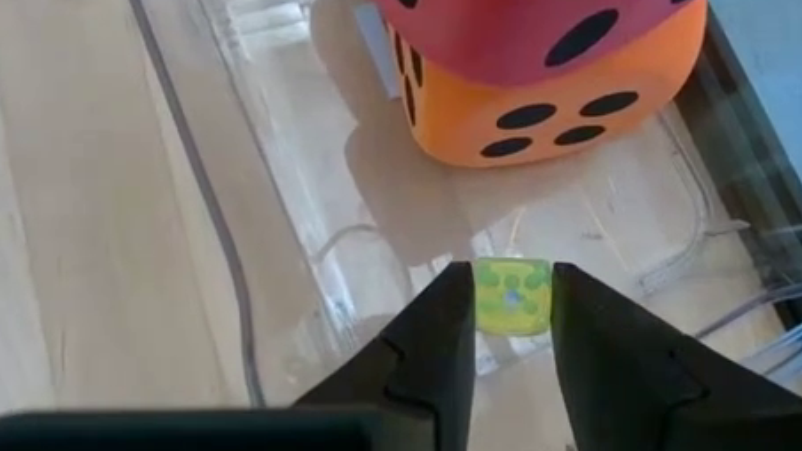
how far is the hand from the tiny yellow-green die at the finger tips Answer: roughly 3 mm
